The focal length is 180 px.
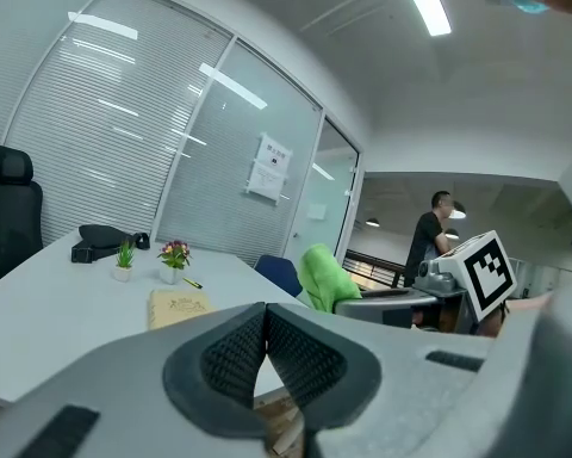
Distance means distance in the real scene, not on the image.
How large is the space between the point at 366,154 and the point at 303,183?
1429 millimetres

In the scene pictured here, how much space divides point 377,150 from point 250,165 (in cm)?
201.3

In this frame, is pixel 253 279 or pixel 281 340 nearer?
pixel 281 340

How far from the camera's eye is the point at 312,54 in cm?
145.4

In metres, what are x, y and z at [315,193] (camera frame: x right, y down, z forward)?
(0.316, -0.374, 1.903)

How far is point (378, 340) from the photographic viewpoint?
65 mm

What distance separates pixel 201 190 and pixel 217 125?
0.45 m

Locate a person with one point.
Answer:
(430, 235)

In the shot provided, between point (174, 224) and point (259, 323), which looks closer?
point (259, 323)

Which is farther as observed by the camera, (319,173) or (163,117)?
(319,173)

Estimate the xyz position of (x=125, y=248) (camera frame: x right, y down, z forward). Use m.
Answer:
(-0.477, 0.068, 0.416)

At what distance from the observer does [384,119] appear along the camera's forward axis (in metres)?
2.33

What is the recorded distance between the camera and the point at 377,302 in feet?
0.55

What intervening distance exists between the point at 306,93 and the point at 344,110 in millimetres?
719

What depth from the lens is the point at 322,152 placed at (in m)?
1.87

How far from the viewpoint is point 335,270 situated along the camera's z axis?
0.21 metres

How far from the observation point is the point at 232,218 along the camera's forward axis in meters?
1.25

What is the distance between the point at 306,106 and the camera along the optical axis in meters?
1.52

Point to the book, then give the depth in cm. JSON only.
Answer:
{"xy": [175, 305], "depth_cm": 36.8}
